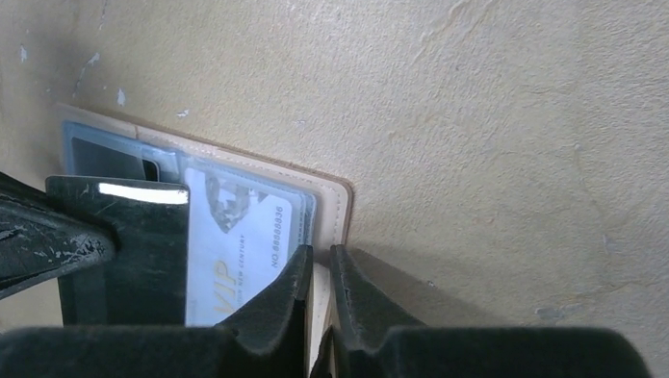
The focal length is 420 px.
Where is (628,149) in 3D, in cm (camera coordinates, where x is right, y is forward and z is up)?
(7.5, 10.8, 1.0)

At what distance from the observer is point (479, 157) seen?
124mm

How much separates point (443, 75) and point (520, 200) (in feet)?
0.14

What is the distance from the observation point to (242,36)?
0.490 feet

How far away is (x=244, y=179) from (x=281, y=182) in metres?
0.01

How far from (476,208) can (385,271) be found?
1.54 inches

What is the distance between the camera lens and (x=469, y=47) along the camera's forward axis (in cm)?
11.9

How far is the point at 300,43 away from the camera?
0.14 m

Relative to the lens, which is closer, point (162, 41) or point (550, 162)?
point (550, 162)

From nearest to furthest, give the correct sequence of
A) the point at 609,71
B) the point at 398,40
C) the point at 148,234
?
the point at 609,71
the point at 398,40
the point at 148,234

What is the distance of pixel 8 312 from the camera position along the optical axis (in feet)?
0.95

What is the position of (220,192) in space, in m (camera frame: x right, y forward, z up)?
(-0.045, 0.164, -0.002)

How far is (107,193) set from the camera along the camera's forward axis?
0.17 m

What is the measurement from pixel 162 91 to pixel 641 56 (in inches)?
6.34

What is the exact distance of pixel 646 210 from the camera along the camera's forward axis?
109mm

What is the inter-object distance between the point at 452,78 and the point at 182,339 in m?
0.11

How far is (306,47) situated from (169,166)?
78 millimetres

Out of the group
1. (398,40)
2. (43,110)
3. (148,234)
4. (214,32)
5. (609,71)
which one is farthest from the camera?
(43,110)

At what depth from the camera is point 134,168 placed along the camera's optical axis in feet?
0.60

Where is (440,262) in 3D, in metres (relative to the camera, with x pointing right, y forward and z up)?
(0.035, 0.137, -0.024)

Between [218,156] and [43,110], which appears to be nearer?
[218,156]

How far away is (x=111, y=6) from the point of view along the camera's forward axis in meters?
0.17

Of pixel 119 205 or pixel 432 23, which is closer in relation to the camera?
pixel 432 23
